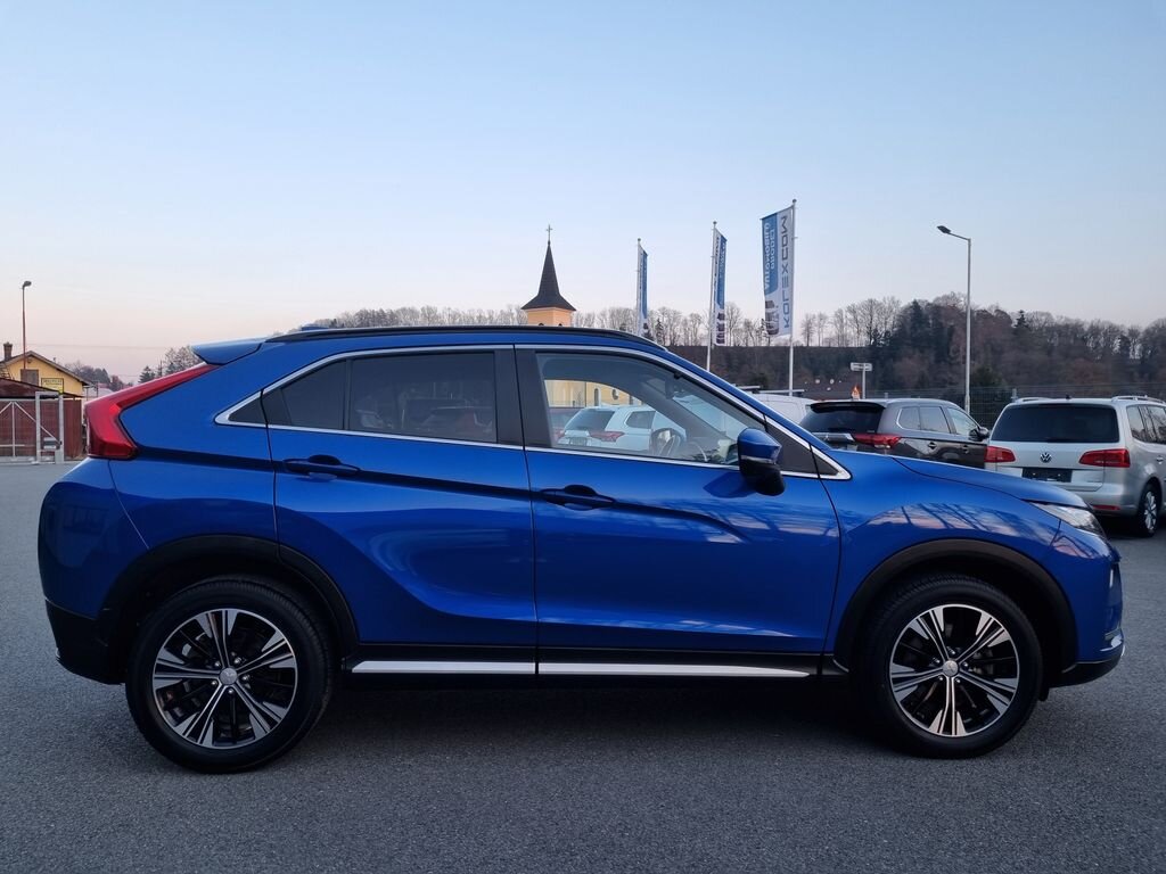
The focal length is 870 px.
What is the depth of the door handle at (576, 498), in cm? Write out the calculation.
Edge pixels: (538, 497), (610, 497)
Actual size ≈ 26.5 cm
Size in pixels = 610 - 538 = 72 px
Depth = focal length * actual size / size in pixels = 870 * 26.5 / 72 = 320.2 cm
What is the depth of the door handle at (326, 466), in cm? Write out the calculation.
Edge pixels: (283, 464), (360, 469)
Actual size ≈ 27.7 cm
Size in pixels = sqrt((360 - 283)^2 + (469 - 464)^2) = 77 px
Depth = focal length * actual size / size in pixels = 870 * 27.7 / 77 = 313.0 cm
